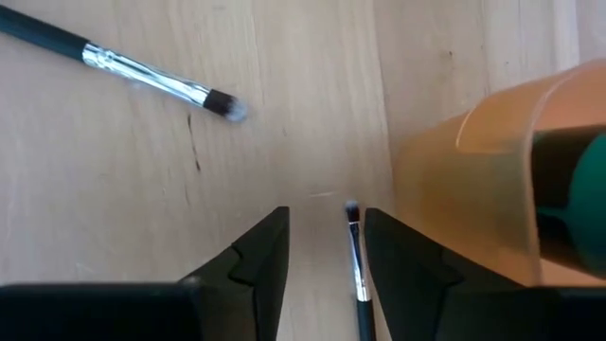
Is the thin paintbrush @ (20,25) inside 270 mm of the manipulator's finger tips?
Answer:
Yes
